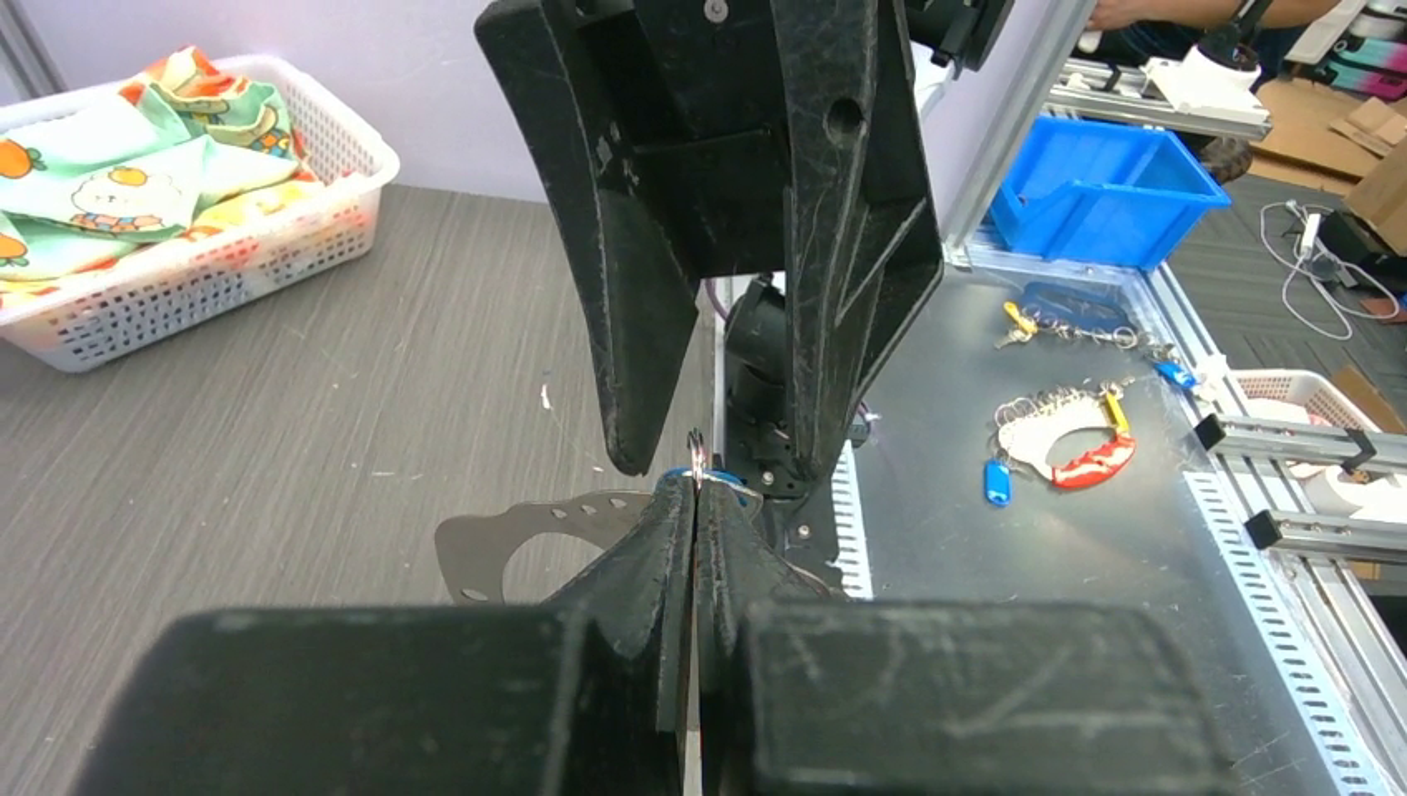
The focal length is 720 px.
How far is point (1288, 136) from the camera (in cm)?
329.7
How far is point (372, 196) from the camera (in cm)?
66.5
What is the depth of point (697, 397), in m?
0.671
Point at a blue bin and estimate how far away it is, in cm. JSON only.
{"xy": [1102, 191], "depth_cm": 80.8}
